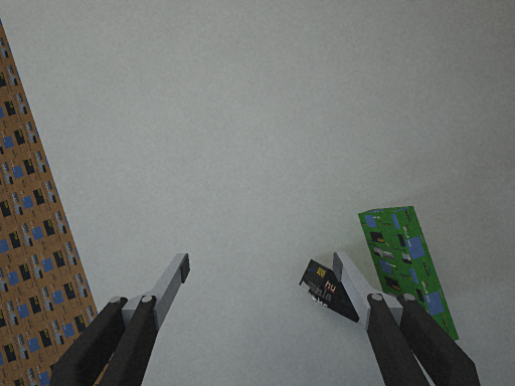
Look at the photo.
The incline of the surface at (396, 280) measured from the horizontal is 90°.
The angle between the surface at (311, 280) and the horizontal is 90°.
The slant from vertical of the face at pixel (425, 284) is 90°.
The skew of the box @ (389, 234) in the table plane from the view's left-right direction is 74°.
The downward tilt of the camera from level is 83°.
